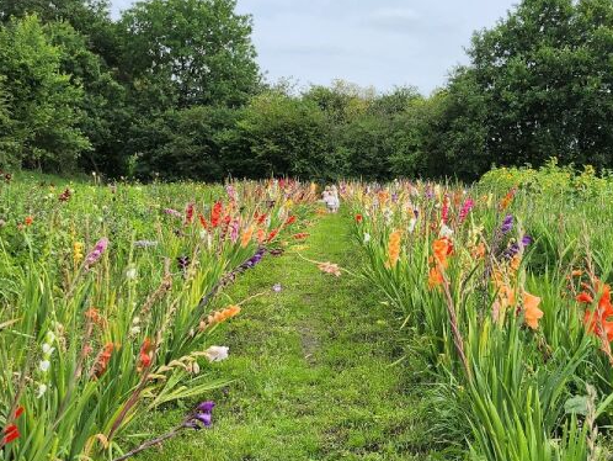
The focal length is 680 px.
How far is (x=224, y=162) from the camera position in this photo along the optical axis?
32.9 metres

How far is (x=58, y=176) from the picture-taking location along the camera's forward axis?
33167mm

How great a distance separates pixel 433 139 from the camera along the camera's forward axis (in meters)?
28.3

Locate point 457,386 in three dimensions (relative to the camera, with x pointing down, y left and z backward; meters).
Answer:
(0.74, -0.73, -3.22)

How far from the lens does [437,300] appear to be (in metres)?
4.08

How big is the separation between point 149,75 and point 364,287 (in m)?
35.6

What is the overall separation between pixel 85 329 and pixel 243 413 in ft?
4.95

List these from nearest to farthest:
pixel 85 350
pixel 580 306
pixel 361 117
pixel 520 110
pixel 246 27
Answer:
pixel 85 350, pixel 580 306, pixel 520 110, pixel 361 117, pixel 246 27

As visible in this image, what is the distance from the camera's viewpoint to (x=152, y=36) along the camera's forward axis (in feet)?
133

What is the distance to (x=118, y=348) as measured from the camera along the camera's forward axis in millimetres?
3013

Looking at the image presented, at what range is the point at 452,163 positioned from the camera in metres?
27.2

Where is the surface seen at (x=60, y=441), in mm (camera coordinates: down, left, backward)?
(746, 863, -2468)

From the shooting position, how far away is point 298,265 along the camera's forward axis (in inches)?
356

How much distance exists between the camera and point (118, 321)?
319 centimetres

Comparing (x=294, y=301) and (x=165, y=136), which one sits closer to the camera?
(x=294, y=301)

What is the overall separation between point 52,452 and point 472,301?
216 centimetres

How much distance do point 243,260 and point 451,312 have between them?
3.92m

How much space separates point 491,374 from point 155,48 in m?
40.5

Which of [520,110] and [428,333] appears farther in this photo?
[520,110]

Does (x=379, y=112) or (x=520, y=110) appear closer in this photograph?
(x=520, y=110)

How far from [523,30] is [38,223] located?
2321 cm

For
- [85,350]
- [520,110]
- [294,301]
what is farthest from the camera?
[520,110]

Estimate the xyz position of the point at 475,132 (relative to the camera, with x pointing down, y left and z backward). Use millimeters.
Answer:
(-3805, -6611, -25833)
